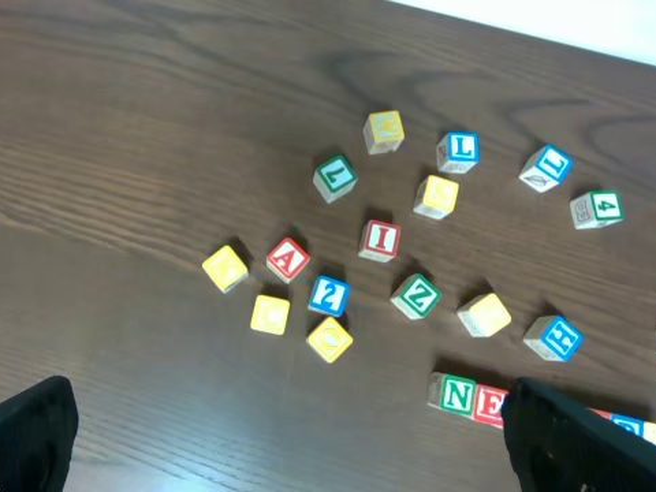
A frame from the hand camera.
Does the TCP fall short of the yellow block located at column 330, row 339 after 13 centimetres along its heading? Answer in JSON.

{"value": true}

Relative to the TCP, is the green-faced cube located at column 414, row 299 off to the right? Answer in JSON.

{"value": true}

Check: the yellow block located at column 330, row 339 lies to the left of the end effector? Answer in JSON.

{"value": false}

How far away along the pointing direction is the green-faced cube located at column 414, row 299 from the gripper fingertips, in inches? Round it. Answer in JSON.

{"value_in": 11}

